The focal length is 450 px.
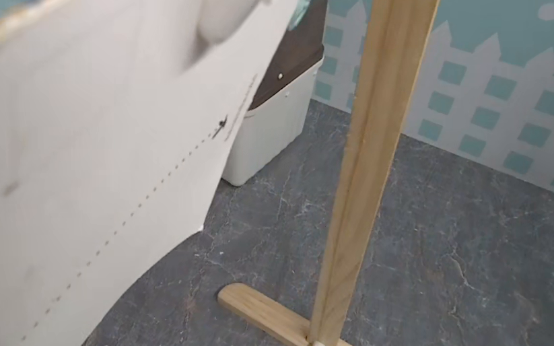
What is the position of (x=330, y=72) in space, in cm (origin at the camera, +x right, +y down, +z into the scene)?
(8.2, -16.5, 82.8)

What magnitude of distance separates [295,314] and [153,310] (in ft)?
0.495

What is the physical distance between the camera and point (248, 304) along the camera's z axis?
19.61 inches

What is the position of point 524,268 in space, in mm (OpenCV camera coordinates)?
(265, 99, 605)

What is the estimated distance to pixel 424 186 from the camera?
26.85 inches

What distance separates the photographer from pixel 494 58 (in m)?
0.695

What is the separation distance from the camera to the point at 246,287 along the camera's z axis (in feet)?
1.670

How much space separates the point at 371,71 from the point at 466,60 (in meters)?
0.509

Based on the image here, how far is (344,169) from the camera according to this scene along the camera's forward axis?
0.310m

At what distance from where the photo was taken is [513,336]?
21.25 inches

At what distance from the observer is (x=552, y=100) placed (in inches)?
27.34

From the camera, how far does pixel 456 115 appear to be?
0.765m

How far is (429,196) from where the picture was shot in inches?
26.45

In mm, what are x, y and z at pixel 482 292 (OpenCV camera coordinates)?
(212, 121, 573)
